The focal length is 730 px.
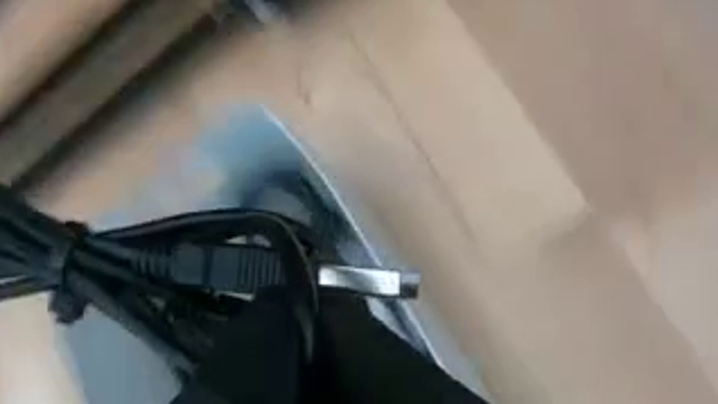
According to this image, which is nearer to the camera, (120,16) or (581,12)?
(581,12)

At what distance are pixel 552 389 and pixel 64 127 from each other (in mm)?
332

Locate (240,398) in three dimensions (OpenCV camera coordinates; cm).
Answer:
(-1.1, 1.9, 6.9)

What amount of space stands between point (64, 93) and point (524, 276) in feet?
1.05

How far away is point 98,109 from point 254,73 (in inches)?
4.57

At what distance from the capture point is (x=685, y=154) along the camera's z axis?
0.975 feet

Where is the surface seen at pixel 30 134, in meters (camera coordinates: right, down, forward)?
(-0.224, -0.046, 0.470)

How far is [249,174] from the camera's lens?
1.072 feet

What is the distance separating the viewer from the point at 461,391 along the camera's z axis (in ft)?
0.24

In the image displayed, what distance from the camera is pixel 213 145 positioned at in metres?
0.31

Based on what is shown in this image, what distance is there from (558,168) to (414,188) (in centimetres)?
6.2

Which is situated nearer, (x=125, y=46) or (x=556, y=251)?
(x=556, y=251)

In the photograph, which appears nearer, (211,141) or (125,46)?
(211,141)

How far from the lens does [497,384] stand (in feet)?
1.01

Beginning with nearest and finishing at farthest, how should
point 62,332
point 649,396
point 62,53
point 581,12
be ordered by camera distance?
point 649,396 → point 581,12 → point 62,332 → point 62,53

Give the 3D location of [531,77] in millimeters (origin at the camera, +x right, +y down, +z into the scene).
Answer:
(72, -54, 331)

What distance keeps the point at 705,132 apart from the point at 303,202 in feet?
0.51

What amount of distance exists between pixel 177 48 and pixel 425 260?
0.668 feet

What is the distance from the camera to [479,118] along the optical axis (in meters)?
0.34

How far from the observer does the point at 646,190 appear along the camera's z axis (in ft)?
0.98

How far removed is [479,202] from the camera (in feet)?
1.07

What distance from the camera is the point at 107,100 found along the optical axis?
1.455ft

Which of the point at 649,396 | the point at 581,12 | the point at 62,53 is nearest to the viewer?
the point at 649,396
